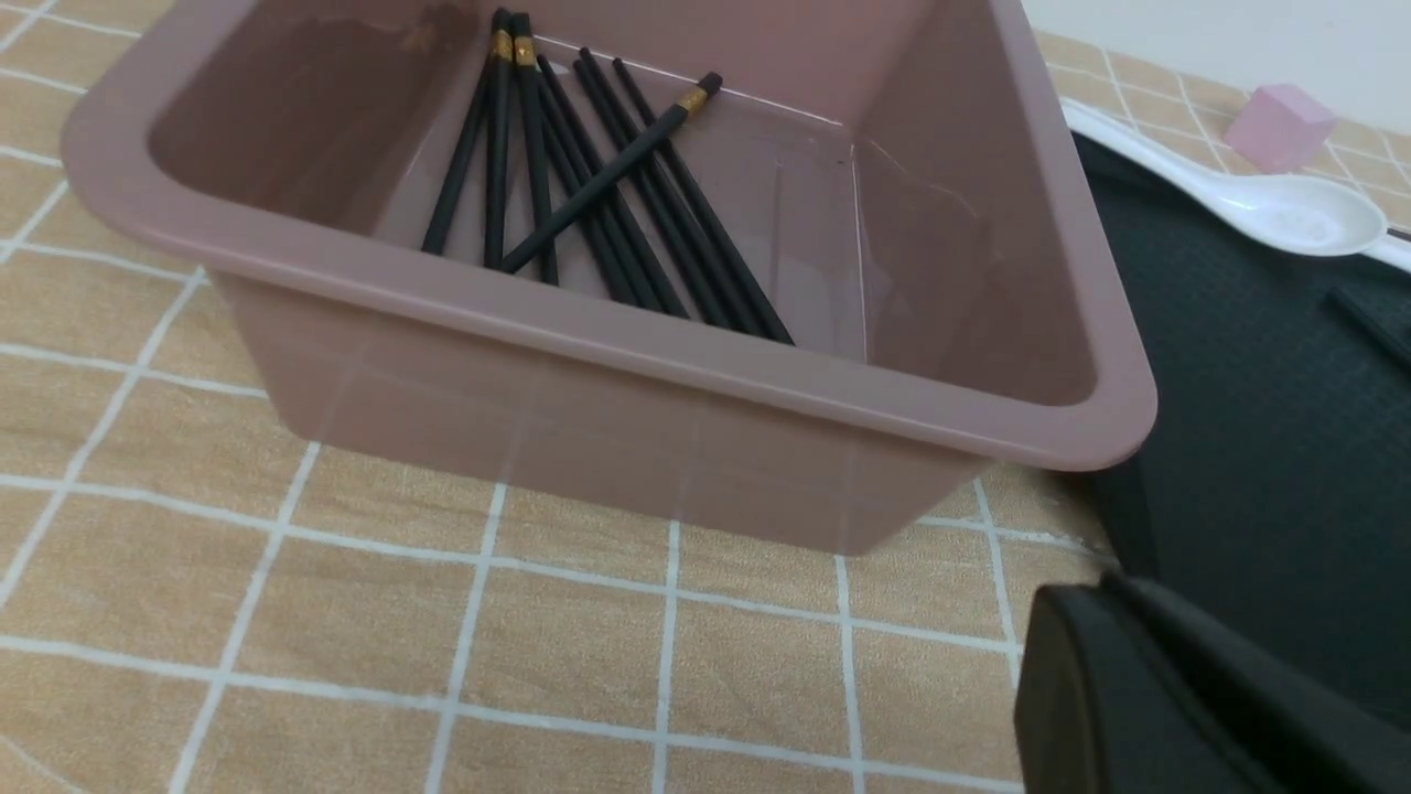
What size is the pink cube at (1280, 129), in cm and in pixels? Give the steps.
Actual size ≈ 4.8 cm
Edge pixels: (1255, 164), (1306, 94)
Size in the image = √((1306 - 1255)² + (164 - 94)²) = 87 px
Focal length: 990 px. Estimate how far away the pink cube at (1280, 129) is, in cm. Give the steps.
Depth = focal length · actual size / size in the image = 990 · 4.8 / 87 = 54.6 cm
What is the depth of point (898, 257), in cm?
36.4
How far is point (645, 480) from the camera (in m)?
0.254
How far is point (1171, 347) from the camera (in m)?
0.403
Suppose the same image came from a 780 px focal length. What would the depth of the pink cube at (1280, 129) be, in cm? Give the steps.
Depth = focal length · actual size / size in the image = 780 · 4.8 / 87 = 43.0 cm
